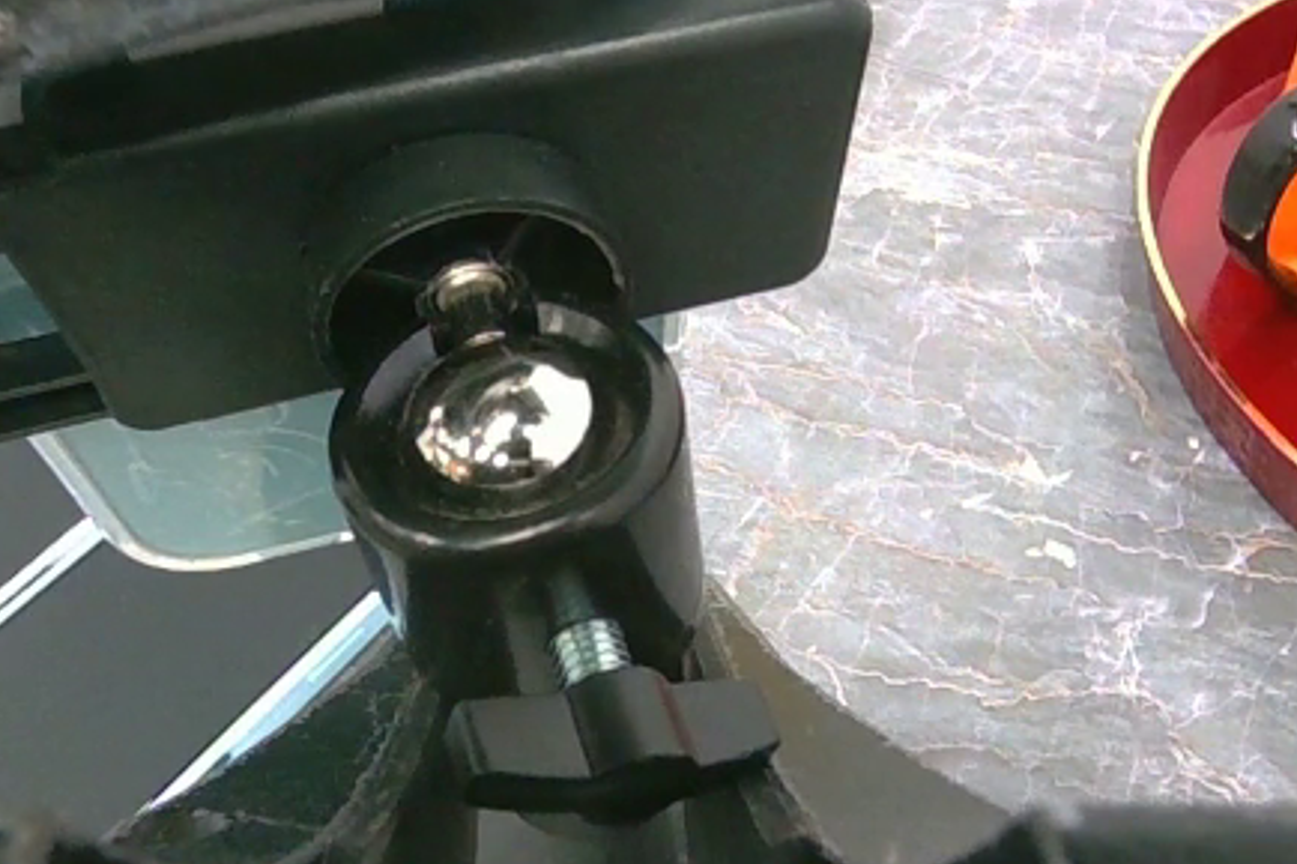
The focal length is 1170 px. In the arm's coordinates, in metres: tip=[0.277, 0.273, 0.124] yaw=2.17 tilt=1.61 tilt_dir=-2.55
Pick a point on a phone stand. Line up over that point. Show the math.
Phone stand: pixel (503, 213)
Where the gripper would land: (586, 602)
Error right in the picture ≈ 0.000 m
Error up in the picture ≈ -0.010 m, after correcting for the viewing angle (in raw pixels, the point is above the landing spot)
Picture right, in the arm's axes = (cos(yaw), sin(yaw)) = (cos(2.17), sin(2.17)) = (-0.564, 0.826)
Picture up, in the arm's axes = (-sin(yaw), cos(yaw)) = (-0.826, -0.564)
Move = error right · picture right + error up · picture up = 0.000 · (-0.564, 0.826) + (-0.010) · (-0.826, -0.564) = (0.008, 0.006) m
New position = tip + move = (0.277, 0.273) + (0.008, 0.006) = (0.285, 0.279) m
Distance to move = √(0.008² + 0.006²) = 0.010 m
Lined up already (within 0.02 m)? 0.010 < 0.02, so yes
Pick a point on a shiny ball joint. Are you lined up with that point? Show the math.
Shiny ball joint: pixel (503, 423)
Where the gripper would land: (586, 602)
Error right in the picture ≈ 0.000 m
Error up in the picture ≈ -0.027 m, after correcting for the viewing angle (in raw pixels, the point is above the landing spot)
Picture right, in the arm's axes = (cos(yaw), sin(yaw)) = (cos(2.17), sin(2.17)) = (-0.564, 0.826)
Picture up, in the arm's axes = (-sin(yaw), cos(yaw)) = (-0.826, -0.564)
Move = error right · picture right + error up · picture up = 0.000 · (-0.564, 0.826) + (-0.027) · (-0.826, -0.564) = (0.022, 0.015) m
New position = tip + move = (0.277, 0.273) + (0.022, 0.015) = (0.299, 0.288) m
Distance to move = √(0.022² + 0.015²) = 0.027 m
Lined up (within 0.02 m)? 0.027 ≥ 0.02, so no
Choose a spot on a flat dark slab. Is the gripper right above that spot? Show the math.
Flat dark slab: pixel (40, 692)
Where the gripper would land: (586, 602)
Error right in the picture ≈ -0.134 m
Error up in the picture ≈ 0.053 m, after correcting for the viewing angle (in raw pixels, the point is below the landing spot)
Picture right, in the arm's axes = (cos(yaw), sin(yaw)) = (cos(2.17), sin(2.17)) = (-0.564, 0.826)
Picture up, in the arm's axes = (-sin(yaw), cos(yaw)) = (-0.826, -0.564)
Move = error right · picture right + error up · picture up = -0.134 · (-0.564, 0.826) + 0.053 · (-0.826, -0.564) = (0.032, -0.141) m
New position = tip + move = (0.277, 0.273) + (0.032, -0.141) = (0.309, 0.132) m
Distance to move = √(0.032² + (-0.141)²) = 0.145 m
Lined up (within 0.02 m)? 0.145 ≥ 0.02, so no
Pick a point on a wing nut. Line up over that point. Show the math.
Wing nut: pixel (593, 751)
Where the gripper would land: (586, 602)
Error right in the picture ≈ 0.006 m
Error up in the picture ≈ -0.049 m
Picture right, in the arm's axes = (cos(yaw), sin(yaw)) = (cos(2.17), sin(2.17)) = (-0.564, 0.826)
Picture up, in the arm's axes = (-sin(yaw), cos(yaw)) = (-0.826, -0.564)
Move = error right · picture right + error up · picture up = 0.006 · (-0.564, 0.826) + (-0.049) · (-0.826, -0.564) = (0.037, 0.033) m
New position = tip + move = (0.277, 0.273) + (0.037, 0.033) = (0.314, 0.306) m
Distance to move = √(0.037² + 0.033²) = 0.050 m
Lined up already (within 0.02 m)? 0.050 ≥ 0.02, so no
